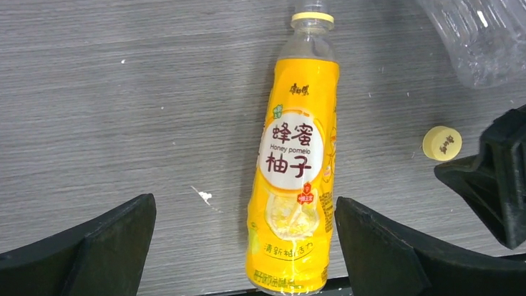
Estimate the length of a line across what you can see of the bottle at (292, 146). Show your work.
Actual size ≈ 5.5 cm
Edges: (260, 145), (334, 148)
Apparent size = sqrt((334 - 260)^2 + (148 - 145)^2) = 74 px
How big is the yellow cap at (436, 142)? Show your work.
Actual size ≈ 3.2 cm
Edges: (423, 139), (460, 148)
Apparent size = sqrt((460 - 423)^2 + (148 - 139)^2) = 38 px
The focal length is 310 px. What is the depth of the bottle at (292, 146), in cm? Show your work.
Depth = focal length * actual size / apparent size = 310 * 5.5 / 74 = 23.0 cm
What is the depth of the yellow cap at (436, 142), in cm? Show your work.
Depth = focal length * actual size / apparent size = 310 * 3.2 / 38 = 26.1 cm
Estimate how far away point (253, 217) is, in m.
0.23
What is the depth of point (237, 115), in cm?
25.9
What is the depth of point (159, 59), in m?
0.24
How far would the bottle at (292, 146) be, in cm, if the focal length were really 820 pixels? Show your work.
Depth = focal length * actual size / apparent size = 820 * 5.5 / 74 = 60.9 cm
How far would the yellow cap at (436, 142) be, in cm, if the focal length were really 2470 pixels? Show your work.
Depth = focal length * actual size / apparent size = 2470 * 3.2 / 38 = 208.0 cm
